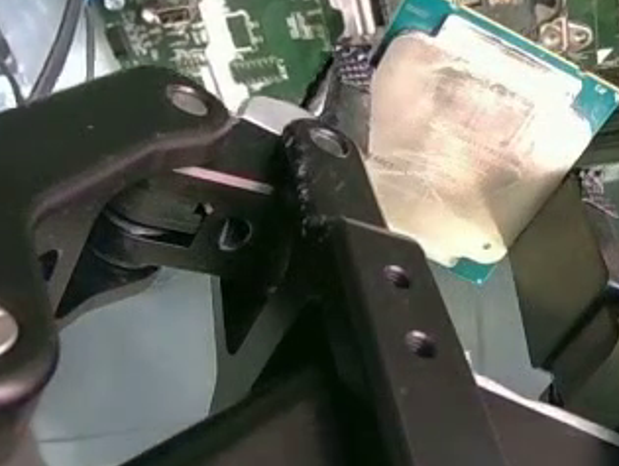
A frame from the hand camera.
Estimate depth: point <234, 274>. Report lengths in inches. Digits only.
4.4
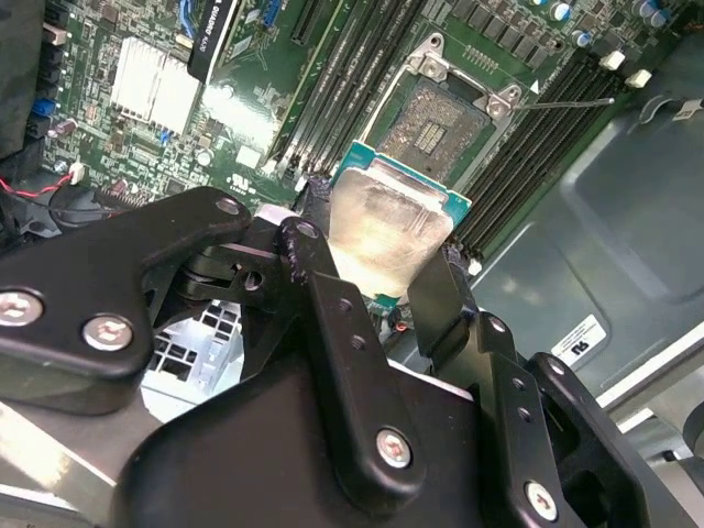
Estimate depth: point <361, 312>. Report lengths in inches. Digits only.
3.4
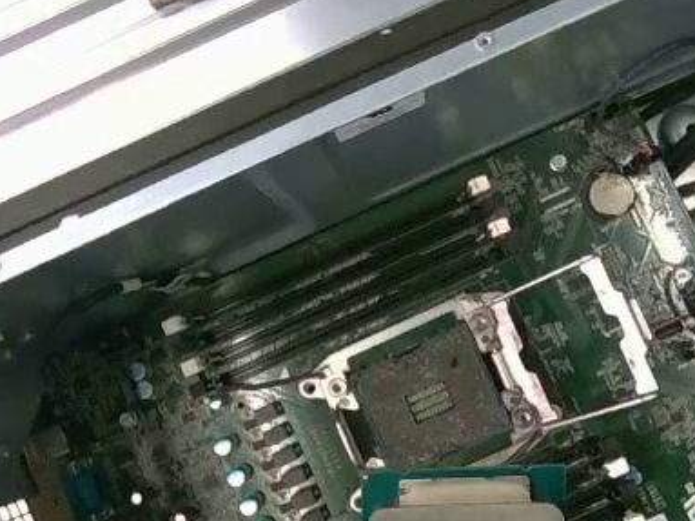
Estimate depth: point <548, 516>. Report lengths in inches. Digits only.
5.9
